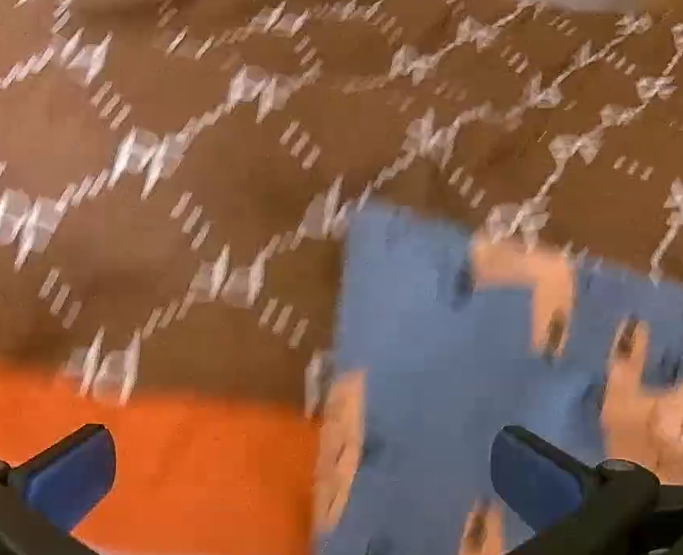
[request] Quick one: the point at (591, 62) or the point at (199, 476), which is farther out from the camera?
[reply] The point at (591, 62)
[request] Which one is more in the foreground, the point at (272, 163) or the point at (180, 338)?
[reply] The point at (180, 338)
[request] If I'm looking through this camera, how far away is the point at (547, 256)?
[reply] About 235 millimetres
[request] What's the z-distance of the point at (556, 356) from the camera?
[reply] About 212 millimetres
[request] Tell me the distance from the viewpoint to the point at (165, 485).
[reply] About 195 millimetres
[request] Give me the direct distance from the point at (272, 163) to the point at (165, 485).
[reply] About 168 millimetres
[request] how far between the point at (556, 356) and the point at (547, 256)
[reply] About 45 millimetres
